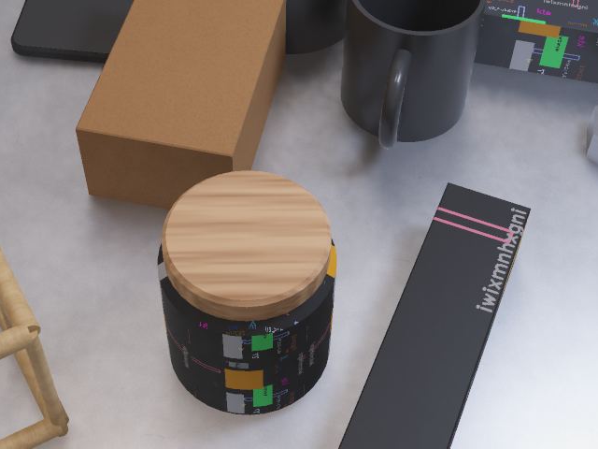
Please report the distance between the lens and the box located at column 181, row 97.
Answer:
In this image, the depth of the box located at column 181, row 97 is roughly 58.4 centimeters.
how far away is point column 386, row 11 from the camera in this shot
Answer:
From the viewpoint of this photo, point column 386, row 11 is 65.6 centimeters away.
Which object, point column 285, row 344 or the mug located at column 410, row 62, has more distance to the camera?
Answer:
Checking point column 285, row 344 against the mug located at column 410, row 62, the farther from the camera turns out to be the mug located at column 410, row 62.
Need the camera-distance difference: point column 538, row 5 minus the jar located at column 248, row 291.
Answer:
From the viewpoint, point column 538, row 5 is farther than the jar located at column 248, row 291 by approximately 19.8 centimeters.
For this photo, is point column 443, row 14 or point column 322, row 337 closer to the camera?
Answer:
Checking point column 443, row 14 against point column 322, row 337, the one with less depth is point column 322, row 337.
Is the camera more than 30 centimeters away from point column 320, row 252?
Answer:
yes
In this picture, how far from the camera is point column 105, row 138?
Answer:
The distance between the camera and point column 105, row 138 comes out to 57.1 centimeters.
